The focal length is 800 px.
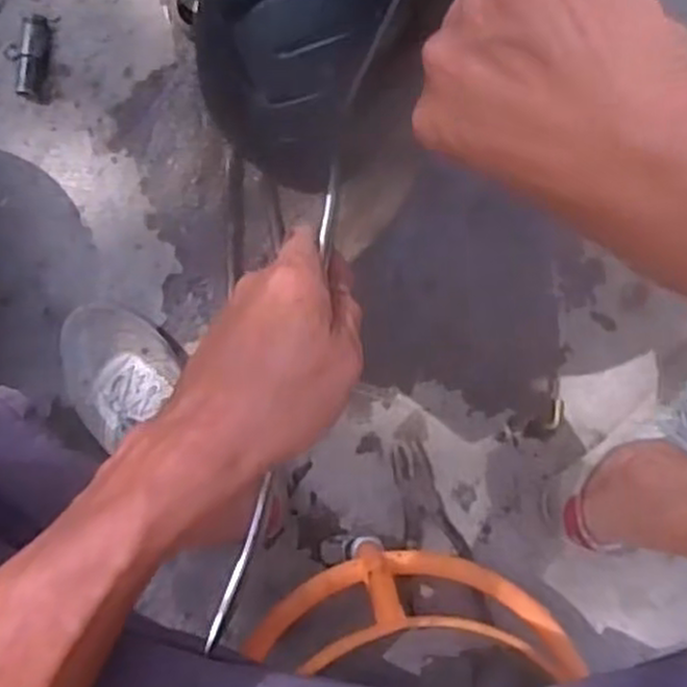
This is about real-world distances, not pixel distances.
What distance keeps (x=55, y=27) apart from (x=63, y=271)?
23.6 cm

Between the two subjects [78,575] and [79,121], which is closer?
[78,575]

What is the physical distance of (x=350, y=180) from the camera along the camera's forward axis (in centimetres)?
75.7

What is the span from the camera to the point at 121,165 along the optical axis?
0.76m

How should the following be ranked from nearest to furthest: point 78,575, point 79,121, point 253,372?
point 78,575 < point 253,372 < point 79,121

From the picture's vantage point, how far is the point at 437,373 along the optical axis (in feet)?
2.53

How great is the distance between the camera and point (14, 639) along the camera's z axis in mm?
319

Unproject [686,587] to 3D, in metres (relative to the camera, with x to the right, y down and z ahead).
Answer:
(0.329, 0.231, 0.781)

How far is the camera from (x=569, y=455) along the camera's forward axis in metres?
0.77

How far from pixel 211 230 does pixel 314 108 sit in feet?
1.36

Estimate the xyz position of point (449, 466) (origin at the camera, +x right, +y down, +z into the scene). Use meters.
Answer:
(0.102, 0.115, 0.773)

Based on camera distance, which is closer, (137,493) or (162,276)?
(137,493)

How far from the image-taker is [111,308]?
28.80 inches

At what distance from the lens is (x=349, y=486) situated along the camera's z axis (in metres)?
0.77

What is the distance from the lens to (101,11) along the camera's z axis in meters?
0.75

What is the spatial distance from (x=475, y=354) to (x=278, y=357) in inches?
17.17

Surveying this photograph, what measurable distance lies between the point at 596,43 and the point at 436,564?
53.1 cm

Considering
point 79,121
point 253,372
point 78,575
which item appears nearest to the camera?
point 78,575

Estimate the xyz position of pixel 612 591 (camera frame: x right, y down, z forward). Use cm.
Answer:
(25.7, 23.4, 77.8)

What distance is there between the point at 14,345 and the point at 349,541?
0.36m

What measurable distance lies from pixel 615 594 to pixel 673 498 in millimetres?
170

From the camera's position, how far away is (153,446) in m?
0.35

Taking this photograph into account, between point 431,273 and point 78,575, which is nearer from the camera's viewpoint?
point 78,575
